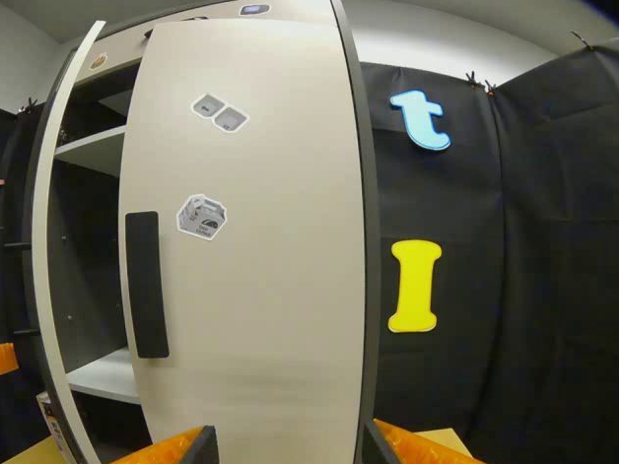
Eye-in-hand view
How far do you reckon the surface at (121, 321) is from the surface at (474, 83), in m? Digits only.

1.435

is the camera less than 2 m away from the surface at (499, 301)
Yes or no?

yes

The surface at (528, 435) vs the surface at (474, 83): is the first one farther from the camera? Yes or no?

no

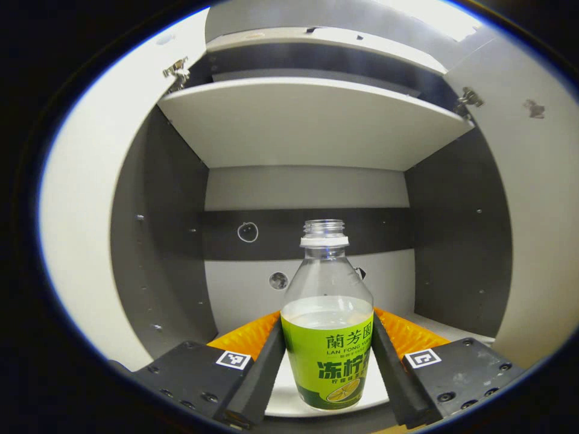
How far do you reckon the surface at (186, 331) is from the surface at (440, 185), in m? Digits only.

0.577

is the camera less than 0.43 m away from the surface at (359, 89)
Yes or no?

yes

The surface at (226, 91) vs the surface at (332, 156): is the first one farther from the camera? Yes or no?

no

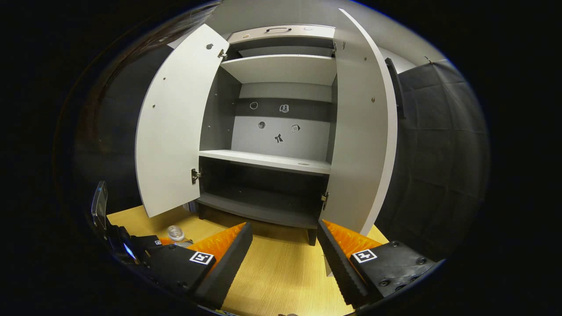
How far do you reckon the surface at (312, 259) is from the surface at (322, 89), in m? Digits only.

0.828

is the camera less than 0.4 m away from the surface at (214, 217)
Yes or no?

no

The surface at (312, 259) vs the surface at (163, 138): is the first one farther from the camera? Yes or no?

yes

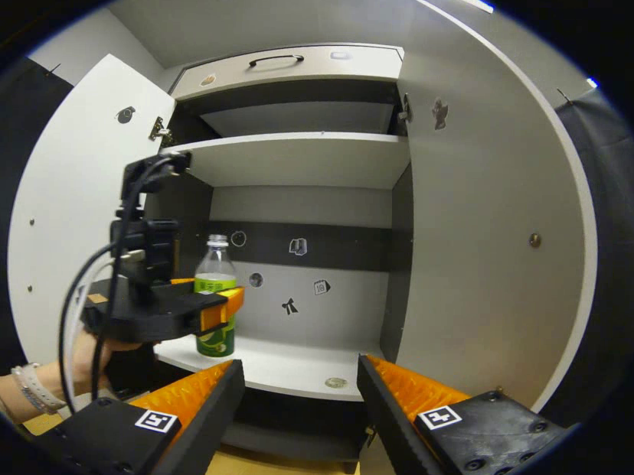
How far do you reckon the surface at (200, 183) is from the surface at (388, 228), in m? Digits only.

0.485

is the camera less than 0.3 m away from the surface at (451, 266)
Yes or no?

yes

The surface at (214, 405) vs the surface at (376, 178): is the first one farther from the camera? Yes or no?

no

